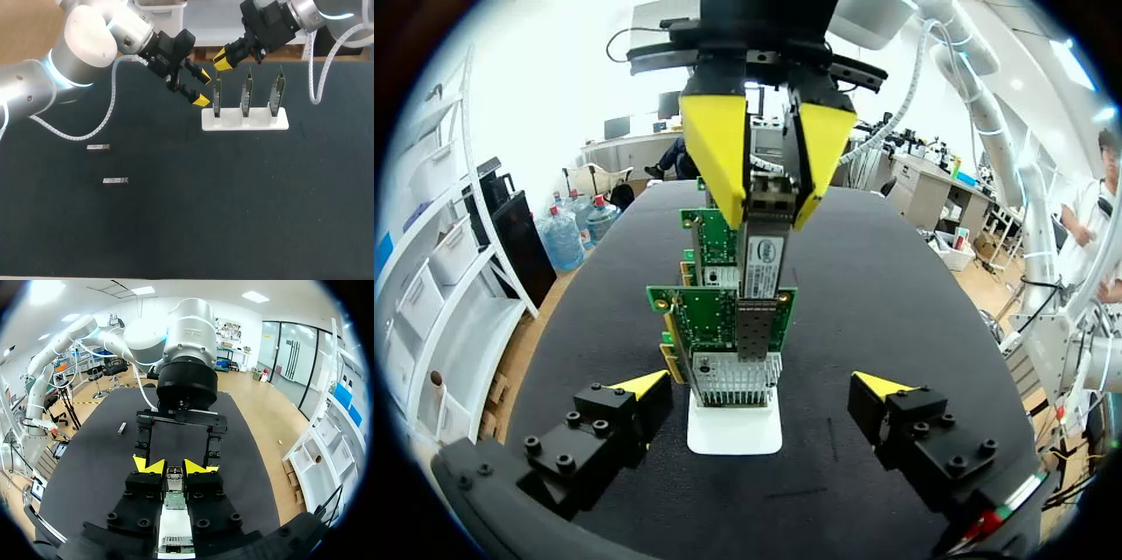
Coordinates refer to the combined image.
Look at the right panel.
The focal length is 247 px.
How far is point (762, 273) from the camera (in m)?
0.09
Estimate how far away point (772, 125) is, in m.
2.12
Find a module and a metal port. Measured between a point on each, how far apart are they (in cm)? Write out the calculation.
Module: at (760, 260), depth ≈ 8.2 cm
Metal port: at (754, 339), depth ≈ 10.8 cm
Gap across the image ≈ 3.2 cm
Depth gap = 10.8 - 8.2 = 2.6 cm
Straight-line distance = sqrt(gap across the image^2 + depth gap^2) = sqrt(3.2^2 + 2.6^2) = 4.1 cm
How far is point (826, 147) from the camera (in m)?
0.07
